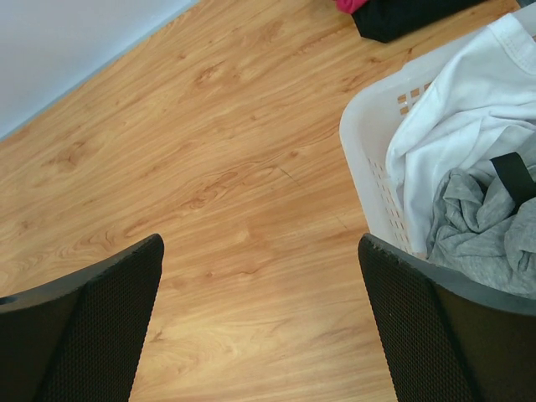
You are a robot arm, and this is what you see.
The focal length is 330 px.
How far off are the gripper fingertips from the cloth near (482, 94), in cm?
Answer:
Roughly 20.9 cm.
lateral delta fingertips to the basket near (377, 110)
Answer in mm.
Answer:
For the basket near (377, 110): 90 mm right.
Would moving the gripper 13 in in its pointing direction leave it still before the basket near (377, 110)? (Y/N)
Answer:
N
